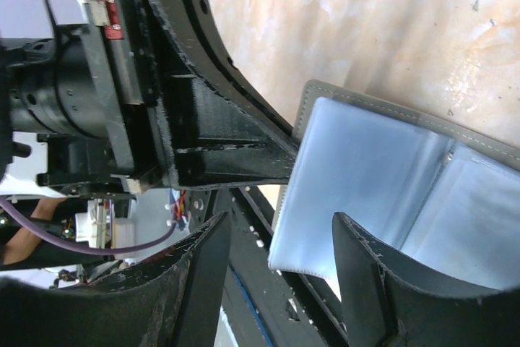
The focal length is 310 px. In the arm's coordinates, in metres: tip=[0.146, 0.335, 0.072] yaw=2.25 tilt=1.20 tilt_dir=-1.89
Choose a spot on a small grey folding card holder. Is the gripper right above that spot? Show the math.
Small grey folding card holder: at (482, 210)
Spot straight below the gripper: (311, 216)
Error right in the image: about 0.067 m
Error up in the image: about 0.006 m
Image right, in the arm's axes = (cos(yaw), sin(yaw)) = (cos(2.25), sin(2.25)) = (-0.628, 0.778)
Image up, in the arm's axes = (-sin(yaw), cos(yaw)) = (-0.778, -0.628)
Move = error right * image right + error up * image up = 0.067 * (-0.628, 0.778) + 0.006 * (-0.778, -0.628) = (-0.047, 0.048) m
New position = tip + move = (0.146, 0.335) + (-0.047, 0.048) = (0.099, 0.383) m
Length of the move = sqrt((-0.047)^2 + 0.048^2) = 0.067 m
Lined up (within 0.02 m)? 0.067 >= 0.02, so no
